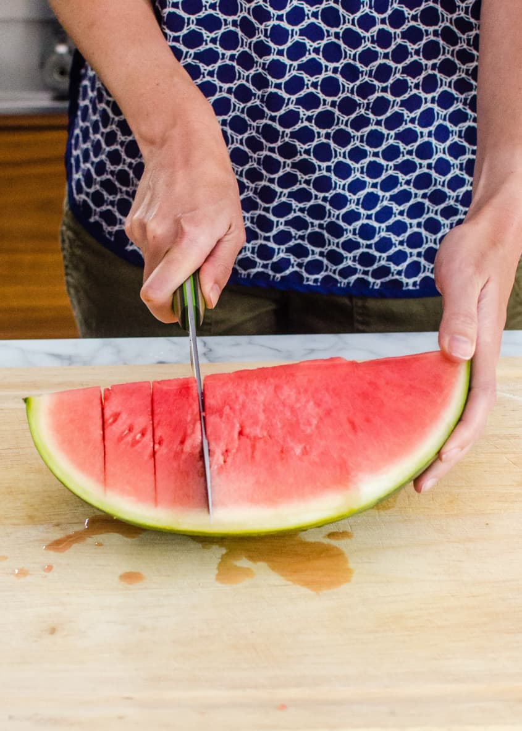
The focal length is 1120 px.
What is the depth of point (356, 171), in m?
0.886
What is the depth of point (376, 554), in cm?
68.1
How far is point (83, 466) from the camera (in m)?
0.684
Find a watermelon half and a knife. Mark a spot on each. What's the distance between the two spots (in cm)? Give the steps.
Watermelon half: at (252, 442), depth ≈ 70.0 cm
Knife: at (190, 322), depth ≈ 69.7 cm
Difference across the image ≈ 8.4 cm
Depth difference = 70.0 - 69.7 = 0.3 cm
Total distance = √(difference across the image² + depth difference²) = √(8.4² + 0.3²) = 8.4 cm
